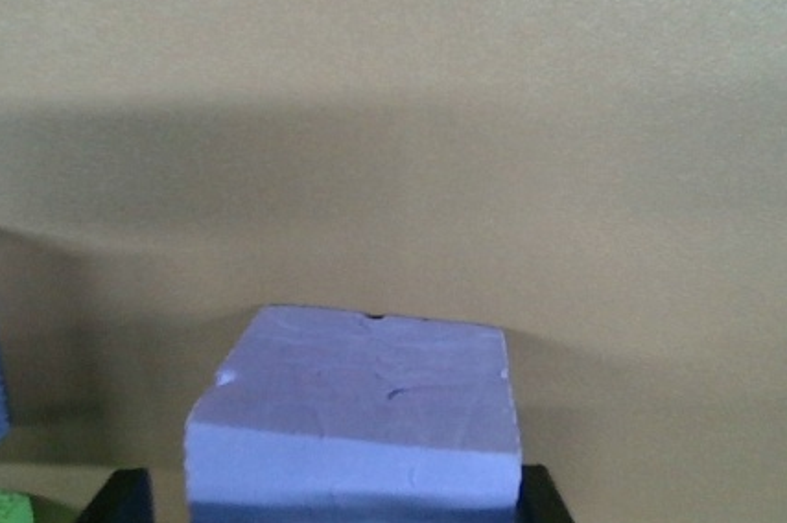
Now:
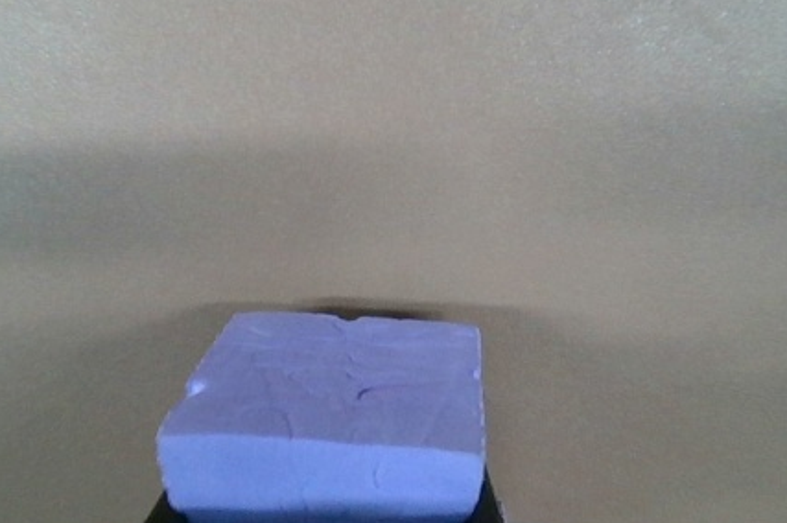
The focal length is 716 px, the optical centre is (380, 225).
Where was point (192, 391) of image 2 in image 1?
moved
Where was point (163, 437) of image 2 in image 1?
moved
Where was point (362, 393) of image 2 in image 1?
moved
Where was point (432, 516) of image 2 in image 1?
moved
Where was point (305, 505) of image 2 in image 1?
moved
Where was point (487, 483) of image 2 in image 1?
on the gripper
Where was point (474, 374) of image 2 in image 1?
moved
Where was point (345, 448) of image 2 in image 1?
moved
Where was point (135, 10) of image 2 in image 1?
out of view
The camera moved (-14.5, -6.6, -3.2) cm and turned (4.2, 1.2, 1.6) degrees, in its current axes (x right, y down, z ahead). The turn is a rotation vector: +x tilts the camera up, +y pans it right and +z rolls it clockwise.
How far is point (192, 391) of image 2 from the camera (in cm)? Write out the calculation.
Same point in image 1: it moved, so can't triangulate
Estimated depth ~ 13.6 cm
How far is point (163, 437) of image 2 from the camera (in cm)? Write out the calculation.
Same point in image 1: it moved, so can't triangulate
Estimated depth ~ 12.3 cm
